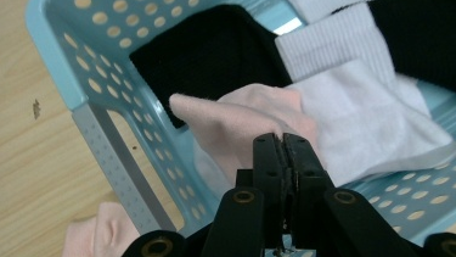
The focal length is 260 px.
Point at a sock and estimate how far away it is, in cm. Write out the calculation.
Position in the image: (212, 55)
Edges: (150, 84), (275, 36)
Size in pixels = sqrt((275 - 150)^2 + (84 - 36)^2) = 134 px
Physical size ≈ 10.3 cm
Depth = focal length * physical size / size in pixels = 260 * 10.3 / 134 = 20.0 cm
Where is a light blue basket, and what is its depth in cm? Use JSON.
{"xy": [86, 29], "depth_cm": 16.5}
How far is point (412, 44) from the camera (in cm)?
18.6
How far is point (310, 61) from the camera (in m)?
0.198
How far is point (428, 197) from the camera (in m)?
0.145
